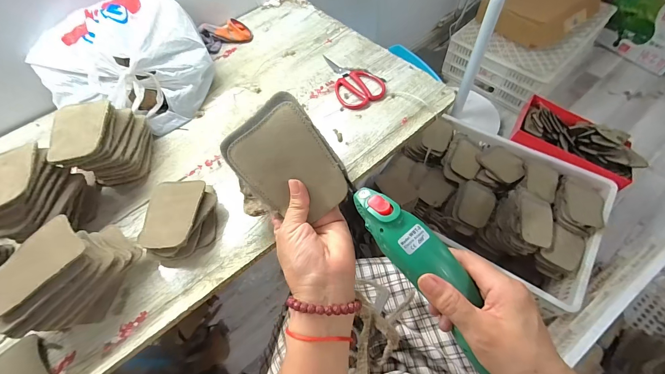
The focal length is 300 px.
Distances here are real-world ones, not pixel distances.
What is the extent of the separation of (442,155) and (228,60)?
695 mm

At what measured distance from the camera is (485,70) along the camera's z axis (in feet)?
4.260

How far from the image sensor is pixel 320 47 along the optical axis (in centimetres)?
72.6

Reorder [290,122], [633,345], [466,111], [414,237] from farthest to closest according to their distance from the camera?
[466,111], [633,345], [290,122], [414,237]

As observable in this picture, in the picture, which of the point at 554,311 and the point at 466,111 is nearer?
the point at 554,311

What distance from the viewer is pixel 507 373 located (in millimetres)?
208

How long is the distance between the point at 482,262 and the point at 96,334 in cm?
50.8

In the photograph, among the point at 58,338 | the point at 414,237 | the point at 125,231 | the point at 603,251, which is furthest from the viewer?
the point at 603,251

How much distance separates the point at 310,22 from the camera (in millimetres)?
788

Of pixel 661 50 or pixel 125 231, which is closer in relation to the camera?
pixel 125 231

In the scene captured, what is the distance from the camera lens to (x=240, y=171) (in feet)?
1.006

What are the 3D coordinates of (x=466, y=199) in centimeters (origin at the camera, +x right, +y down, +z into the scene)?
(39.9, 3.8, 89.1)

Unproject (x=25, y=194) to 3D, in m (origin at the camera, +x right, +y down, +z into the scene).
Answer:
(-0.431, 0.010, 0.419)

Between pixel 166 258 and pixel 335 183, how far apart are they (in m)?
0.310

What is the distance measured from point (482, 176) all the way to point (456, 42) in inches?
27.35

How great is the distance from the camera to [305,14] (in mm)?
808

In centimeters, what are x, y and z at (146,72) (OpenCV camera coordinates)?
(-35.5, -21.8, 57.0)

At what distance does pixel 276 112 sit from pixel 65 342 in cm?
44.8

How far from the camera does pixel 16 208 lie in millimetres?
413

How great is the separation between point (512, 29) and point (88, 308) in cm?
157.9

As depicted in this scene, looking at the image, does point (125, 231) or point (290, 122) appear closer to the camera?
point (290, 122)

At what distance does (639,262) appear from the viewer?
2.297ft

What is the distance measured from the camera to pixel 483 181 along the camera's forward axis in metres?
0.933
